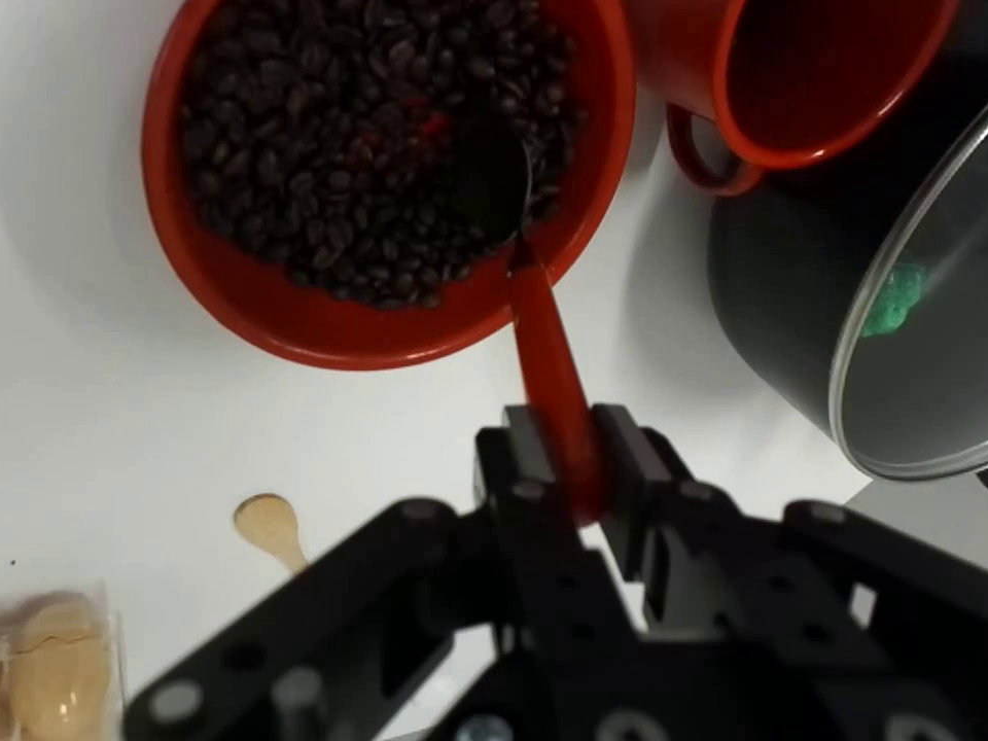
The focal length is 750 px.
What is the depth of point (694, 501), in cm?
12.6
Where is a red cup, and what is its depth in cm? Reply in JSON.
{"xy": [693, 62], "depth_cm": 23.7}
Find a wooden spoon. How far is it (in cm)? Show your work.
Location: (271, 524)
Edge pixels: (261, 550), (293, 506)
Apparent size = √((293 − 261)² + (550 − 506)²) = 54 px
Actual size ≈ 2.9 cm
Depth = focal length × actual size / apparent size = 750 × 2.9 / 54 = 40.3 cm
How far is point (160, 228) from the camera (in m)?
0.224
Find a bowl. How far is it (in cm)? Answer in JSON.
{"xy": [373, 345], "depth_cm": 27.5}
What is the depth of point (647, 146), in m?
0.332
